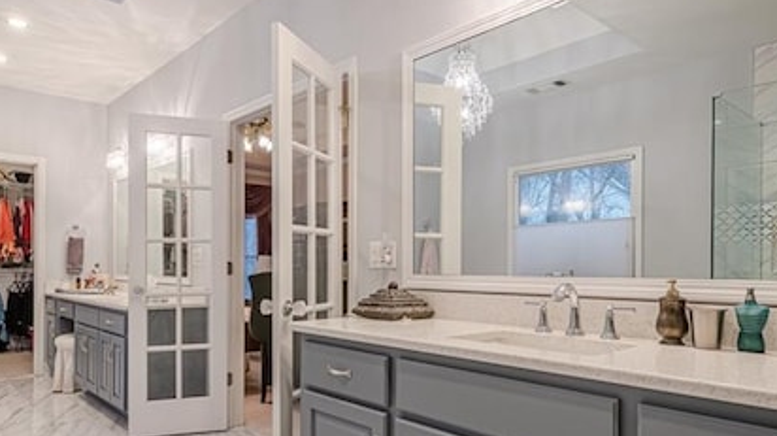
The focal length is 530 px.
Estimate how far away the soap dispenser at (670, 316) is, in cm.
154.5
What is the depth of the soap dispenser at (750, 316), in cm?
139.8
